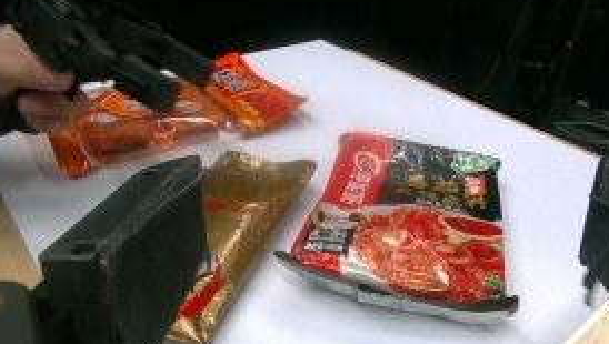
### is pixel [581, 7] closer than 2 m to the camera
Yes

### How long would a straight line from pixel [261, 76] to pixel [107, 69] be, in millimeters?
354 mm

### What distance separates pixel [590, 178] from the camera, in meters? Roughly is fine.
0.46 m

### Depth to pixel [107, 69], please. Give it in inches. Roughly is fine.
12 in

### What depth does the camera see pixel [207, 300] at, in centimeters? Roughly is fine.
30 cm

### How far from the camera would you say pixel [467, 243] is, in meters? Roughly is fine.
0.33 m

